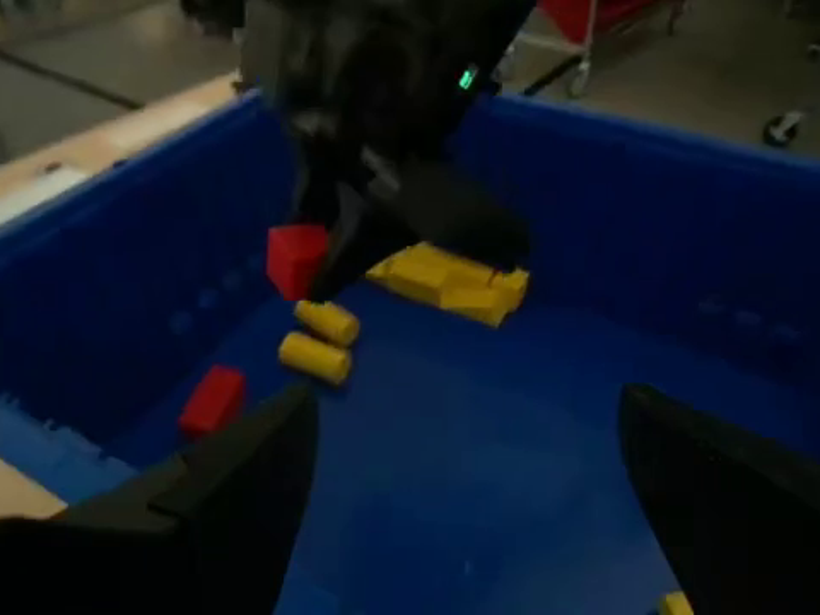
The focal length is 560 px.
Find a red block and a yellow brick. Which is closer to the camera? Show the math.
Red block: pixel (301, 240), depth ≈ 30.6 cm
Yellow brick: pixel (475, 304), depth ≈ 55.3 cm
Compare the depths: 30.6 < 55.3
Closer to the camera: red block
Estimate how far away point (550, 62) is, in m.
2.99
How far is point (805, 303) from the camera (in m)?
0.44
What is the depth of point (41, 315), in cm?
36.0
